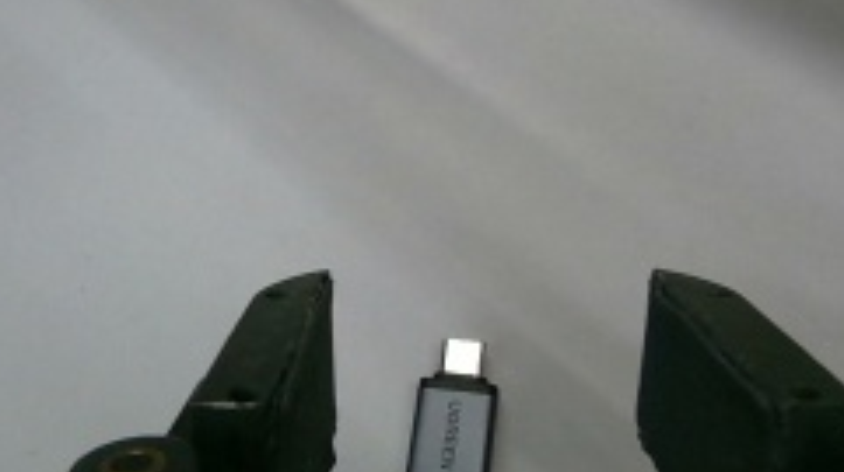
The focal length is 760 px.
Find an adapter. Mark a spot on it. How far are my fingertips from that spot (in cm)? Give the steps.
Where the fingertips would meet: pixel (486, 327), depth ≈ 11.2 cm
Adapter: pixel (457, 393), depth ≈ 13.4 cm
Ahead = object depth − fingertip depth = 13.4 − 11.2 = 2.2 cm
Right of the fingertips ≈ -0.3 cm
Down from the fingertips ≈ 1.3 cm
Straight-line distance = √(ahead² + right² + down²) = √(2.2² + (-0.3)² + 1.3²) = 2.6 cm
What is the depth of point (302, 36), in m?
0.173
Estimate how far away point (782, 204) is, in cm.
14.6
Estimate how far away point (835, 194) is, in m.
0.145
